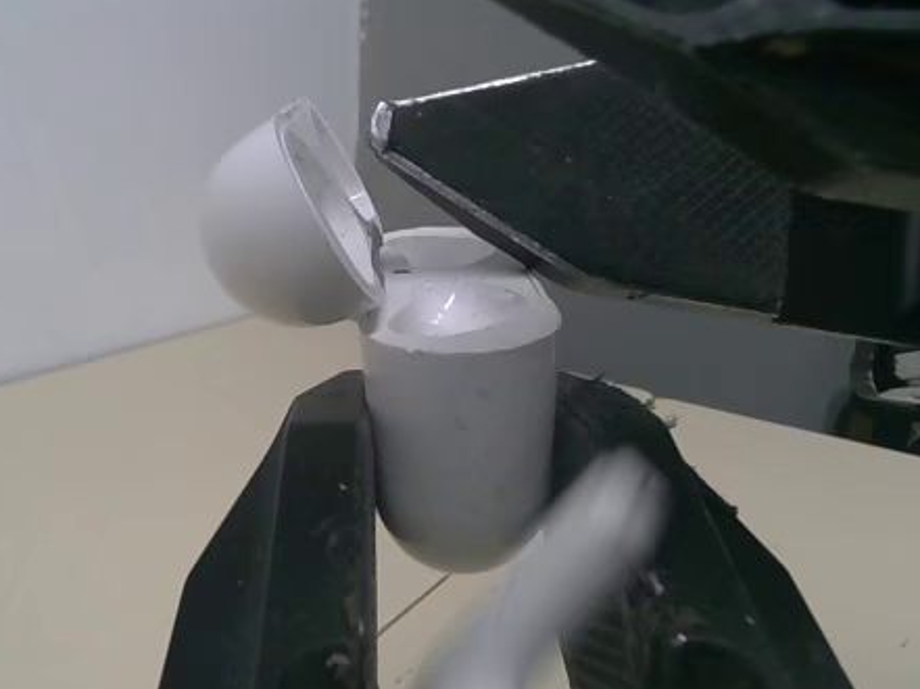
What distance separates the lid @ [293, 234] from the camera? Answer in centimetres. No need to be exact.
8

